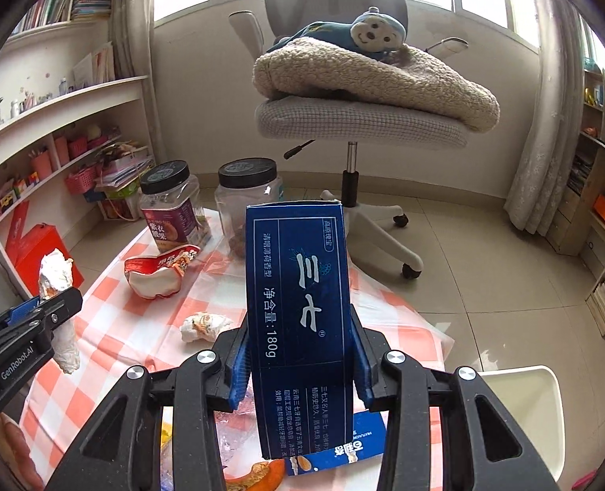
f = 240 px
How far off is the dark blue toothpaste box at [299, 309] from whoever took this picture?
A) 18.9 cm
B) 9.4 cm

B)

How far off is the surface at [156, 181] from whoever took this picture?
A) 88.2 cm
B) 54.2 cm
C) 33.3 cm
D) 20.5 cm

C)

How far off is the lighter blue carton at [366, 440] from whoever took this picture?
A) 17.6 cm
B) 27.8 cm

A)

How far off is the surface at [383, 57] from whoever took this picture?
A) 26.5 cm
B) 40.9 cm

B)

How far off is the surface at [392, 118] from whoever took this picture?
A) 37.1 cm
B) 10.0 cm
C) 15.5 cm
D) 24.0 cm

A)

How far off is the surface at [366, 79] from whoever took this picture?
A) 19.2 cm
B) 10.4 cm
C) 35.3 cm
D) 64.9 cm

C)

